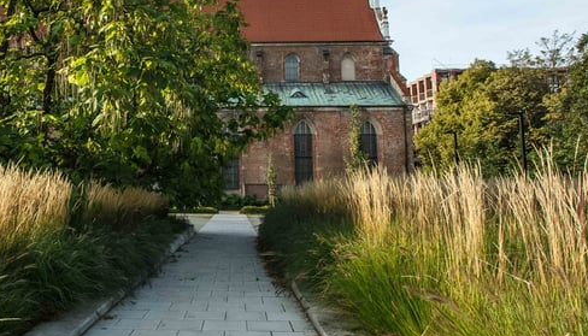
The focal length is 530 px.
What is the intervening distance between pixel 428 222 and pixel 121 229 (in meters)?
4.79

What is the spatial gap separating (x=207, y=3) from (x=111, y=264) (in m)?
7.11

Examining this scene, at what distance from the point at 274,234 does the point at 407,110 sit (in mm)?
26043

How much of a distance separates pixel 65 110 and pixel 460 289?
21.2 ft

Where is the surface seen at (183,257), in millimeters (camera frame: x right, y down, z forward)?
(-2082, 1673, 9946)

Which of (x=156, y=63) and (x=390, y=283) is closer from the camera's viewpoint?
(x=390, y=283)

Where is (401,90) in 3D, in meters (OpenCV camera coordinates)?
(6.80, -5.02, 35.45)

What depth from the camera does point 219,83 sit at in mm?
11459

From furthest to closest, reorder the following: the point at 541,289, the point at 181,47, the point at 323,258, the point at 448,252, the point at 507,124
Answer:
the point at 507,124
the point at 181,47
the point at 323,258
the point at 448,252
the point at 541,289

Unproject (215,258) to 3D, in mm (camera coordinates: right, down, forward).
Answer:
(-1470, 1658, 9833)

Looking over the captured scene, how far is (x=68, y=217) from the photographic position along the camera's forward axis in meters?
6.07

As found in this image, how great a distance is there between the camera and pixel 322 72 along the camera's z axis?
3604cm

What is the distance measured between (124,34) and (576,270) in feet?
18.2

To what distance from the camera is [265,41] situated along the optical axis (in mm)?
35546

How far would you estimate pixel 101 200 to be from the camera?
7.29 m

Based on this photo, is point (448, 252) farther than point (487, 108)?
No

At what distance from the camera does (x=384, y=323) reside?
13.2 feet

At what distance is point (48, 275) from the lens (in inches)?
186

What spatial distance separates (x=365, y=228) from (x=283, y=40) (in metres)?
31.5

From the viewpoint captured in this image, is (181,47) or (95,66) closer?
(95,66)

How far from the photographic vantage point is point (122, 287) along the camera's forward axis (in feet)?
19.4

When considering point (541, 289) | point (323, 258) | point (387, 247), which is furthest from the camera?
point (323, 258)

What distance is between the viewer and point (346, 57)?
36.3 meters
